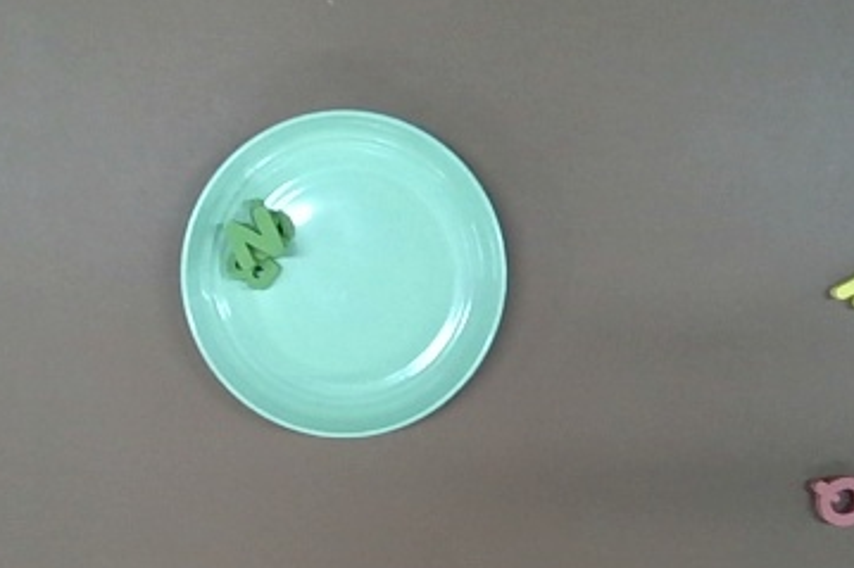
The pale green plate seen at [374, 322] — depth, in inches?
~23.3in
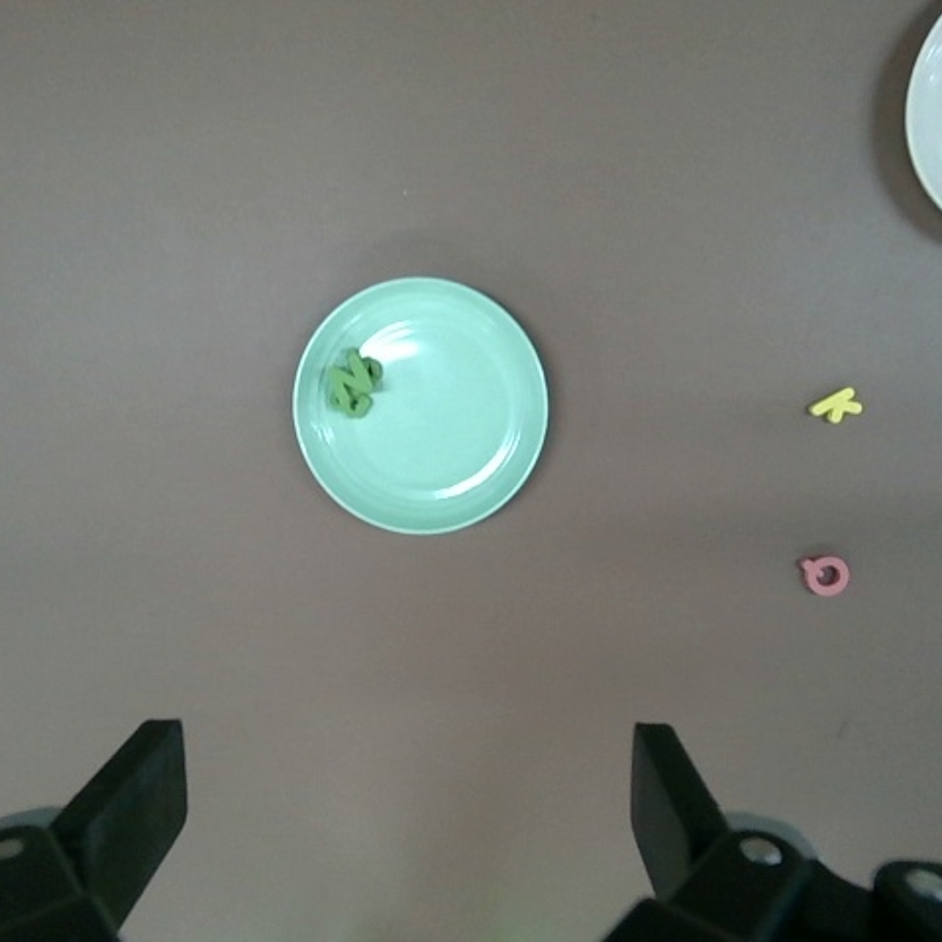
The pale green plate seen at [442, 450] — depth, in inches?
~24.3in
